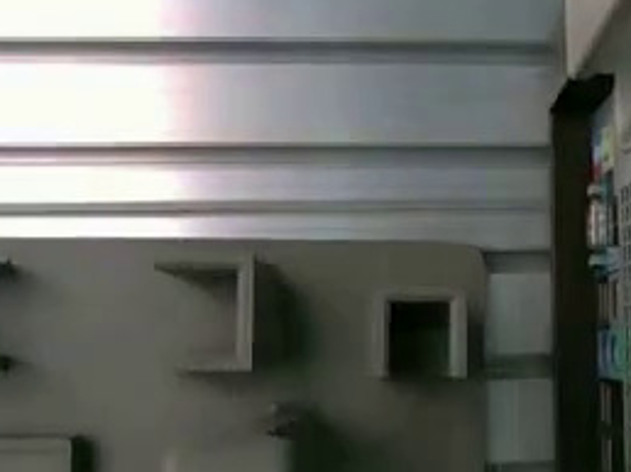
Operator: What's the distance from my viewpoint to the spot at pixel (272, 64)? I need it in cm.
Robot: 37.7 cm
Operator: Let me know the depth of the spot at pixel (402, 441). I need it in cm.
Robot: 35.0 cm
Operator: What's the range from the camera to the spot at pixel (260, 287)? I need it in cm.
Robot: 33.2 cm
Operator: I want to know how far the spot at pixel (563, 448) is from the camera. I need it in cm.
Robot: 33.5 cm
